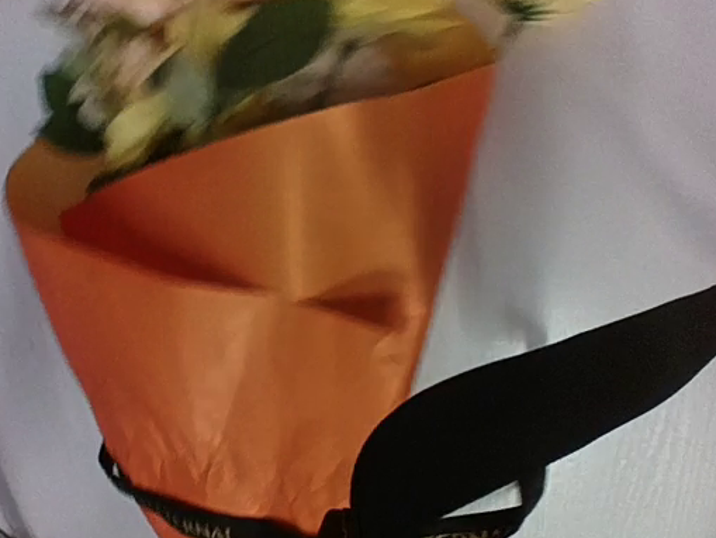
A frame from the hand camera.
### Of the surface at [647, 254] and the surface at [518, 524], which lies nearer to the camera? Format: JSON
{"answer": "surface at [647, 254]"}

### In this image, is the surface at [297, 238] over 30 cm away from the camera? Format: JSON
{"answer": false}

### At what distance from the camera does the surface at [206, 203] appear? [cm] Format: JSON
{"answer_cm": 18.5}

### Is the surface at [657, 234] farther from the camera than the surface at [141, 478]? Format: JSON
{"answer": false}

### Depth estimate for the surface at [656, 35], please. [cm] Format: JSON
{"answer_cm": 17.3}

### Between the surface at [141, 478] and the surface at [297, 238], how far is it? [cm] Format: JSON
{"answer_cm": 17.9}

